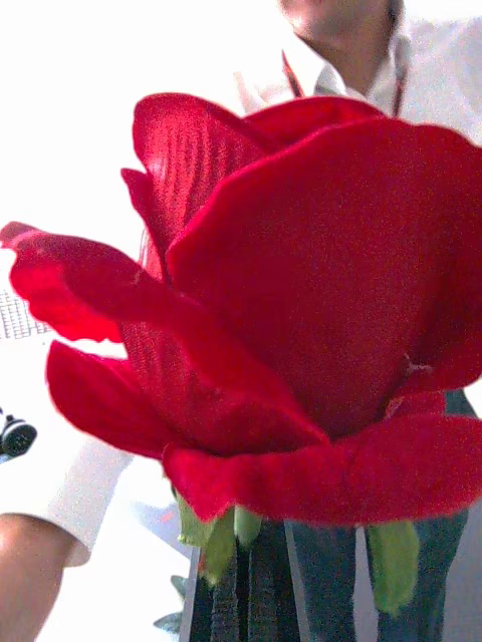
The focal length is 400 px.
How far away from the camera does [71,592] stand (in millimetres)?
578

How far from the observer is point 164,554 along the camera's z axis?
635 millimetres

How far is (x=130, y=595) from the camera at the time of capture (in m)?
0.57

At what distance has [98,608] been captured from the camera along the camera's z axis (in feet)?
1.81
